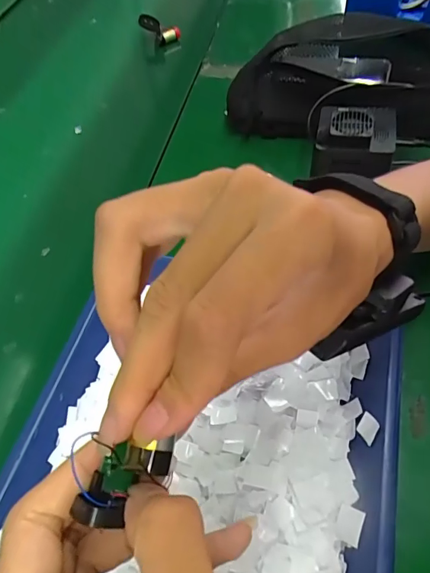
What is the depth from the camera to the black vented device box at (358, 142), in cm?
44.8
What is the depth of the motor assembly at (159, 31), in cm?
65.6
